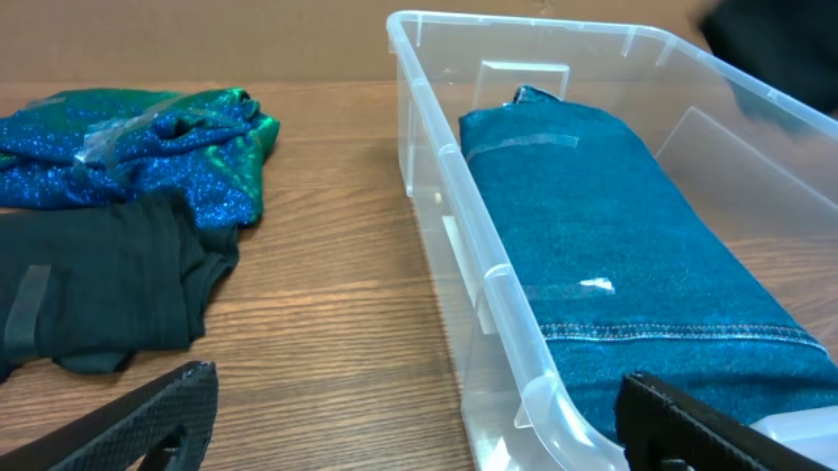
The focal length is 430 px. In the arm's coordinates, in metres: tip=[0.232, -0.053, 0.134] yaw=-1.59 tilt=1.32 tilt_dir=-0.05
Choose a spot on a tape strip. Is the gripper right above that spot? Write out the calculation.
Tape strip: at (21, 322)
Where the gripper would land: below the image
Gap right in the image ≈ -0.205 m
Gap up in the image ≈ 0.092 m
Image right, in the arm's axes = (cos(yaw), sin(yaw)) = (cos(-1.59), sin(-1.59)) = (-0.019, -1.000)
Image up, in the arm's axes = (-sin(yaw), cos(yaw)) = (1.000, -0.019)
Move = gap right · image right + gap up · image up = -0.205 · (-0.019, -1.000) + 0.092 · (1.000, -0.019) = (0.096, 0.203) m
New position = tip + move = (0.232, -0.053) + (0.096, 0.203) = (0.328, 0.150) m
Length of the move = √(0.096² + 0.203²) = 0.225 m
Lined up (within 0.02 m)? 0.225 ≥ 0.02, so no
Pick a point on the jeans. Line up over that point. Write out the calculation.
Jeans: at (650, 302)
Where the gripper would land: below the image
Gap right in the image ≈ 0.144 m
Gap up in the image ≈ 0.112 m
Image right, in the arm's axes = (cos(yaw), sin(yaw)) = (cos(-1.59), sin(-1.59)) = (-0.019, -1.000)
Image up, in the arm's axes = (-sin(yaw), cos(yaw)) = (1.000, -0.019)
Move = gap right · image right + gap up · image up = 0.144 · (-0.019, -1.000) + 0.112 · (1.000, -0.019) = (0.109, -0.146) m
New position = tip + move = (0.232, -0.053) + (0.109, -0.146) = (0.341, -0.199) m
Length of the move = √(0.109² + (-0.146)²) = 0.182 m
Lined up to begin with (within 0.02 m)? 0.182 ≥ 0.02, so no
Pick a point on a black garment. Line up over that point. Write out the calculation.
Black garment: at (132, 266)
Where the gripper would land: below the image
Gap right in the image ≈ -0.166 m
Gap up in the image ≈ 0.134 m
Image right, in the arm's axes = (cos(yaw), sin(yaw)) = (cos(-1.59), sin(-1.59)) = (-0.019, -1.000)
Image up, in the arm's axes = (-sin(yaw), cos(yaw)) = (1.000, -0.019)
Move = gap right · image right + gap up · image up = -0.166 · (-0.019, -1.000) + 0.134 · (1.000, -0.019) = (0.137, 0.163) m
New position = tip + move = (0.232, -0.053) + (0.137, 0.163) = (0.369, 0.110) m
Length of the move = √(0.137² + 0.163²) = 0.213 m
Lined up to begin with (within 0.02 m)? 0.213 ≥ 0.02, so no
